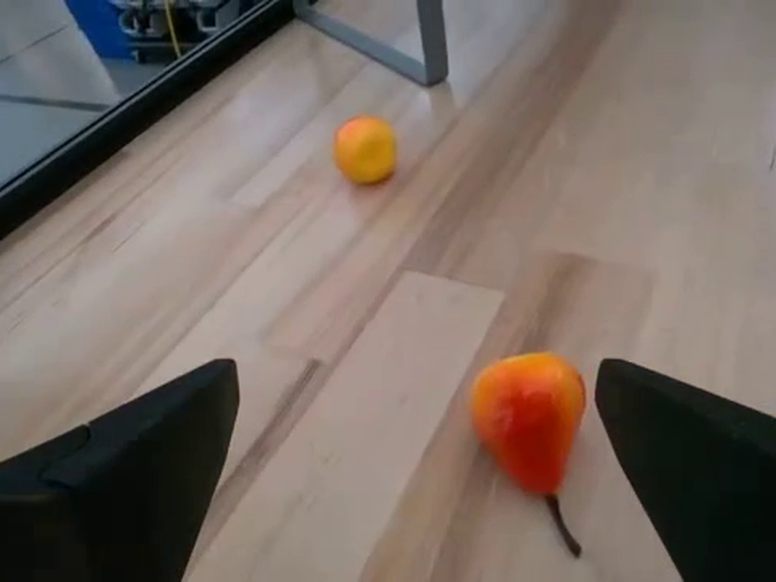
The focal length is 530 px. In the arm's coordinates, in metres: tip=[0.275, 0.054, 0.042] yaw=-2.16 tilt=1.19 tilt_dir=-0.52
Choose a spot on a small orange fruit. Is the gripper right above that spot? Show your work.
Small orange fruit: pixel (364, 138)
Going straight down, the gripper lands at: (445, 491)
Gap right in the image ≈ -0.017 m
Gap up in the image ≈ 0.156 m
Image right, in the arm's axes = (cos(yaw), sin(yaw)) = (cos(-2.16), sin(-2.16)) = (-0.556, -0.831)
Image up, in the arm's axes = (-sin(yaw), cos(yaw)) = (0.831, -0.556)
Move = gap right * image right + gap up * image up = -0.017 * (-0.556, -0.831) + 0.156 * (0.831, -0.556) = (0.139, -0.073) m
Goal = tip + move = (0.275, 0.054) + (0.139, -0.073) = (0.414, -0.019) m
Length of the move = sqrt(0.139^2 + (-0.073)^2) = 0.157 m
Lined up (within 0.02 m)? 0.157 >= 0.02, so no
